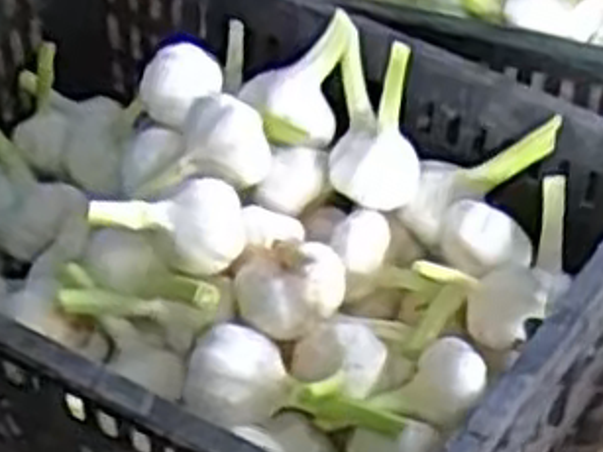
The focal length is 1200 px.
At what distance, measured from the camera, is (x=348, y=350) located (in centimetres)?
59.7

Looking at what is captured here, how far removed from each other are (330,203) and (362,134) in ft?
0.14

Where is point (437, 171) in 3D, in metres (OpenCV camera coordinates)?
(0.077, -0.031, 0.683)

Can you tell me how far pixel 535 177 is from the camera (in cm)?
67.5

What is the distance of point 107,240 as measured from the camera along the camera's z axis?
63.6 cm

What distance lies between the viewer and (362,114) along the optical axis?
690mm

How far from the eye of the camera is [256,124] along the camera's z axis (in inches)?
25.76

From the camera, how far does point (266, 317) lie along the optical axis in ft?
1.98

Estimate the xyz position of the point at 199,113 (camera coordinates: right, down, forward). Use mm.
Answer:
(-51, -59, 655)

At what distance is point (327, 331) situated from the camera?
59.8 cm

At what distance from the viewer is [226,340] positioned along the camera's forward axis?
0.59m

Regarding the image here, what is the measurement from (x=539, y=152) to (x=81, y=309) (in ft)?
0.84

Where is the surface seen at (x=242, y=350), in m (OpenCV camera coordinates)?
(-0.027, 0.060, 0.592)

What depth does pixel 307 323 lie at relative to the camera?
0.60 metres
